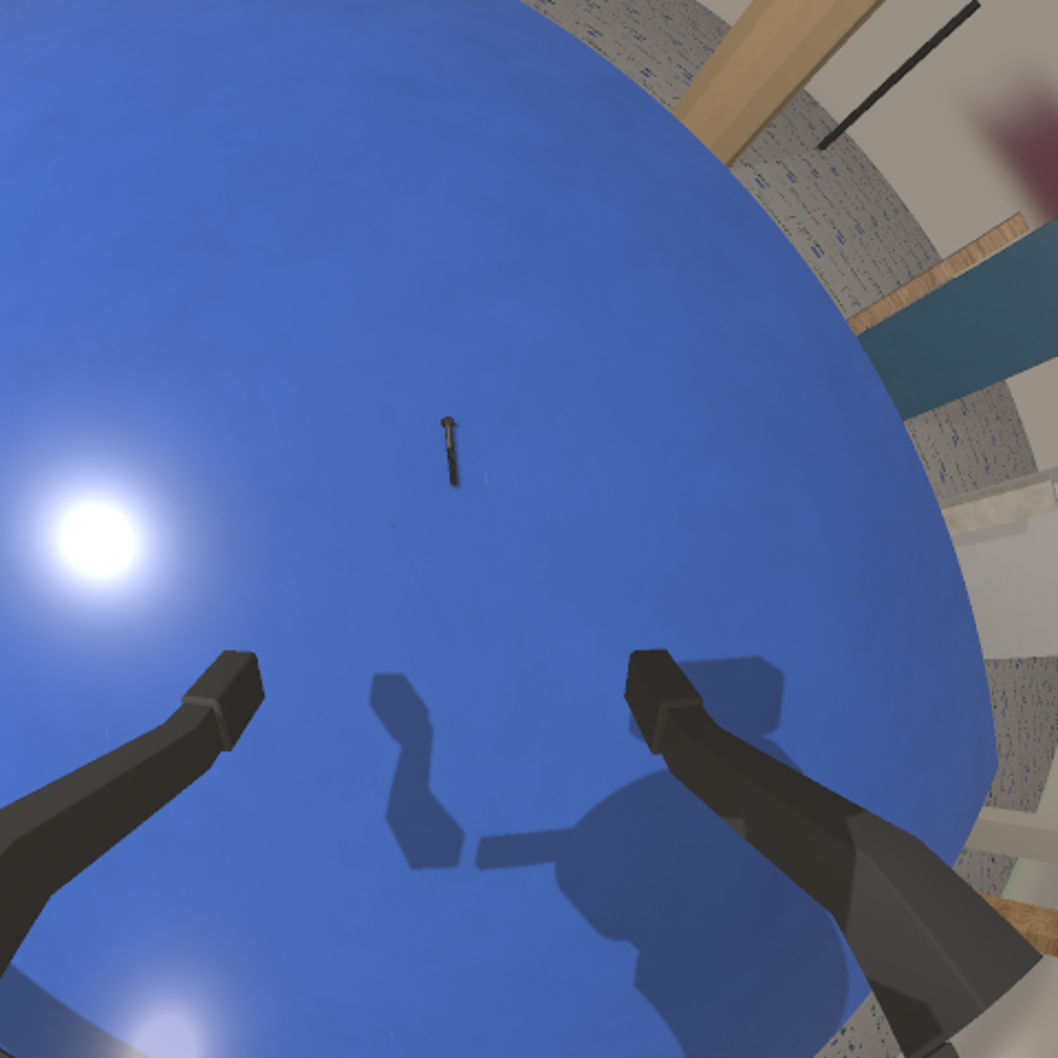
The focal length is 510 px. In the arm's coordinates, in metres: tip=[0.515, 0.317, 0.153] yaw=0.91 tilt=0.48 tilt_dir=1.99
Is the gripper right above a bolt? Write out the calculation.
Bolt: pixel (450, 448)
Going straight down, the gripper lands at: (404, 658)
Offset right in the picture ≈ 0.016 m
Offset up in the picture ≈ 0.078 m
Picture right, in the arm's axes = (cos(yaw), sin(yaw)) = (cos(0.91), sin(0.91)) = (0.614, 0.790)
Picture up, in the arm's axes = (-sin(yaw), cos(yaw)) = (-0.790, 0.614)
Move = offset right × picture right + offset up × picture up = 0.016 × (0.614, 0.790) + 0.078 × (-0.790, 0.614) = (-0.052, 0.061) m
Target = tip + move = (0.515, 0.317) + (-0.052, 0.061) = (0.463, 0.378) m
Length of the move = √((-0.052)² + 0.061²) = 0.080 m
Lined up (within 0.02 m)? 0.080 ≥ 0.02, so no
